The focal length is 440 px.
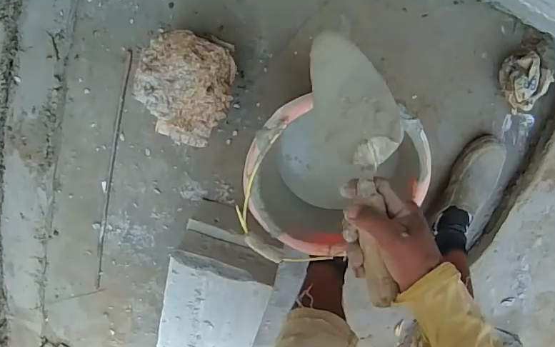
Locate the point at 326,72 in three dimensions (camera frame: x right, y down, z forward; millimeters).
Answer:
(55, -111, 475)

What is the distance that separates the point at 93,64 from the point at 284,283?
2.265 feet

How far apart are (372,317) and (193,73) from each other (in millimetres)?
774

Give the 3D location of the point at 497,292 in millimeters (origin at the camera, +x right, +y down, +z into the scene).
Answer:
(518, 285, 919)

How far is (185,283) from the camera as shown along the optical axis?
2.642 ft

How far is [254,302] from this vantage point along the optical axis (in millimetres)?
806

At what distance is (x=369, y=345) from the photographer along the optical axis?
1110mm

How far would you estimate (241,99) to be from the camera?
2.770 feet

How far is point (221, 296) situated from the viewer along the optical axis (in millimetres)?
814

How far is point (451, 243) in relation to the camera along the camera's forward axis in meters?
0.786

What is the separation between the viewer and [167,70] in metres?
0.622

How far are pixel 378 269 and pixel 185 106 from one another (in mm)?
384

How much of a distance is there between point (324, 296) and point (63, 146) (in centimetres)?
69.0

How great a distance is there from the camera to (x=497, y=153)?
805 millimetres

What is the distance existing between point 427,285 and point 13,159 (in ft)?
3.222

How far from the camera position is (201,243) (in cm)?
82.3

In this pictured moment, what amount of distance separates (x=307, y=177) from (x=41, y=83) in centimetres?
59.9

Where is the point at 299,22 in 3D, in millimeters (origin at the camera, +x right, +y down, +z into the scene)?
(43, -276, 775)
